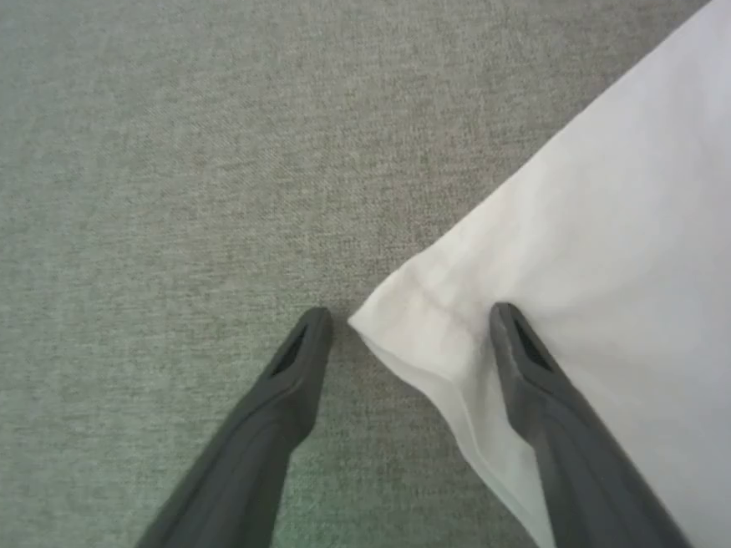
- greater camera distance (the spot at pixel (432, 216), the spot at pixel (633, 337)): the spot at pixel (432, 216)
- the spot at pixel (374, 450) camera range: 0.094m
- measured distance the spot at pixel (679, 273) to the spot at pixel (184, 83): 0.166m
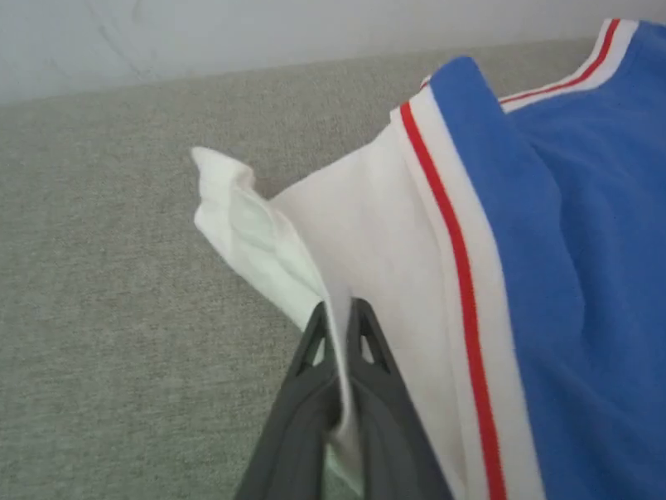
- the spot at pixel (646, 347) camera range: 0.115m
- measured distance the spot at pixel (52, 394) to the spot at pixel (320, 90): 0.191m
